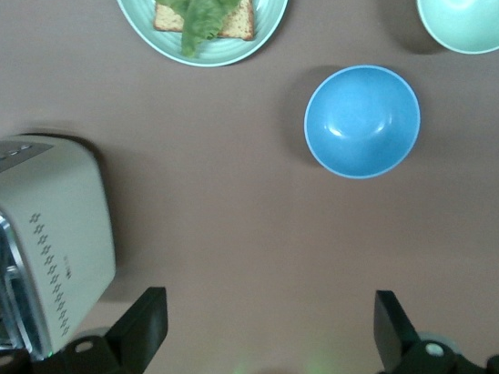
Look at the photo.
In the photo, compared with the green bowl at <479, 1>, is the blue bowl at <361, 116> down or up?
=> down
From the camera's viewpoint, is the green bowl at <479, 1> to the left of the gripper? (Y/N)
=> N
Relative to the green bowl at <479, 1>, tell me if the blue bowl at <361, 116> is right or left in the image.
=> left
